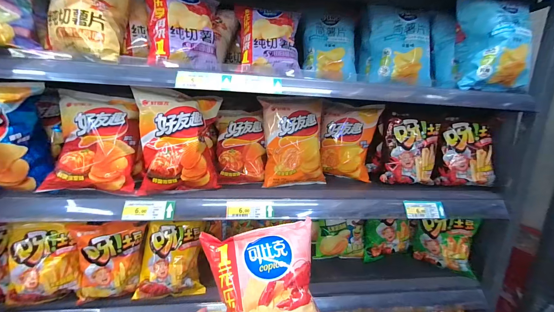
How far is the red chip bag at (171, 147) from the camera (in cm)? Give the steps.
Edges: (169, 89), (169, 191)
Actual span ~ 21.0 cm
Span in the image = 191 - 89 = 102 px
Focal length ~ 240 px
Depth = focal length * actual span / span in the image = 240 * 21.0 / 102 = 49.4 cm
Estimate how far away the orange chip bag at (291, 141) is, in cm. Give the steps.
Edges: (291, 97), (291, 185)
Actual span ~ 22.1 cm
Span in the image = 185 - 97 = 88 px
Depth = focal length * actual span / span in the image = 240 * 22.1 / 88 = 60.3 cm
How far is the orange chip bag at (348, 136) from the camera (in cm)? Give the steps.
Edges: (353, 106), (353, 179)
Actual span ~ 20.1 cm
Span in the image = 179 - 106 = 73 px
Depth = focal length * actual span / span in the image = 240 * 20.1 / 73 = 66.1 cm
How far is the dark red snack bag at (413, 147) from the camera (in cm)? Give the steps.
Edges: (409, 113), (409, 184)
Actual span ~ 19.0 cm
Span in the image = 184 - 113 = 71 px
Depth = focal length * actual span / span in the image = 240 * 19.0 / 71 = 64.2 cm
